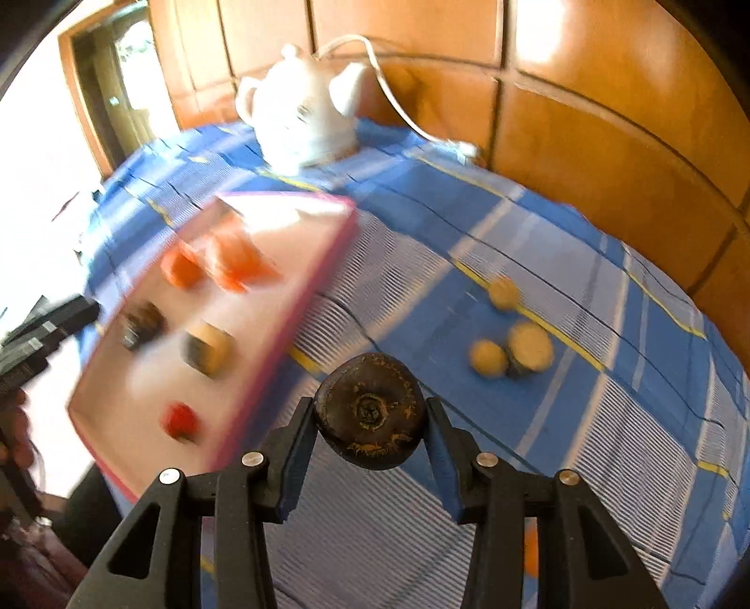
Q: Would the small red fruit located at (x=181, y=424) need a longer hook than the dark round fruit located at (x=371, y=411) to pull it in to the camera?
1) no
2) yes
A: 2
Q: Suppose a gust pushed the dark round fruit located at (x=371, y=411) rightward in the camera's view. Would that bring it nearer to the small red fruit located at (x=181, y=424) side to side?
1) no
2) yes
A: 1
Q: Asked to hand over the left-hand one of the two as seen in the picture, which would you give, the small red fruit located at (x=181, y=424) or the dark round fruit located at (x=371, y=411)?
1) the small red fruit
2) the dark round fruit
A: 1
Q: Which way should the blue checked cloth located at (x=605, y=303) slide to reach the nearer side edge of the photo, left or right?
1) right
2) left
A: 1
